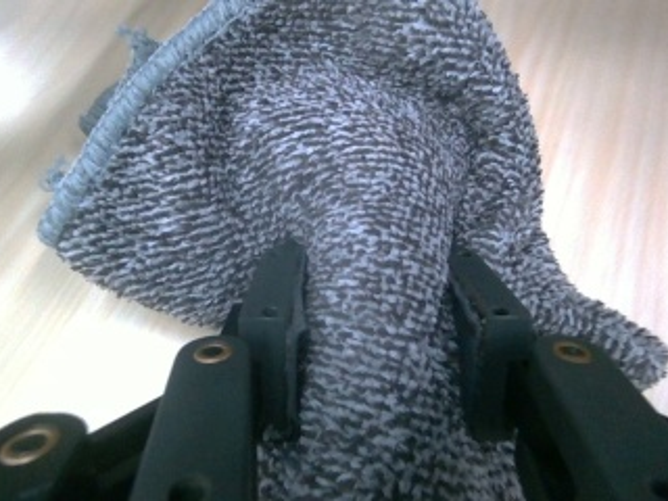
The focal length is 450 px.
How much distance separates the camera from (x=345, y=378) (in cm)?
7.0

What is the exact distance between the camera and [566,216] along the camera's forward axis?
0.135m

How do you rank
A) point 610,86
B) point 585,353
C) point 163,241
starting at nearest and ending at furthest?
point 585,353 → point 163,241 → point 610,86

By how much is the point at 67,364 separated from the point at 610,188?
16.1cm

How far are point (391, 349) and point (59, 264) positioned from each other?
9.8 cm

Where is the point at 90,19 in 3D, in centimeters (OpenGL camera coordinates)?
(-8.5, 8.1, -15.5)

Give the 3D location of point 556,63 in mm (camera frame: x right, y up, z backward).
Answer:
(77, 65, -159)

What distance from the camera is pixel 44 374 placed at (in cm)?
11.0

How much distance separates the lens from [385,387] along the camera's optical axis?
2.69 inches

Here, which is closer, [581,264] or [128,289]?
[128,289]

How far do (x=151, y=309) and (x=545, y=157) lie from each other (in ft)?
0.408

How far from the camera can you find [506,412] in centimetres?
7.1

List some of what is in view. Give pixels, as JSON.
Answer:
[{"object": "cloth", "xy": [341, 188]}]

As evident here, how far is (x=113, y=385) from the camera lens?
11.0 centimetres

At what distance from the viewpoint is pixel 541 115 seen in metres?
0.149

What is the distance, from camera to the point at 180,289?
0.096m

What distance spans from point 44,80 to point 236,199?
9.8cm

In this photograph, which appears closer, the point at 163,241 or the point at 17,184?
the point at 163,241
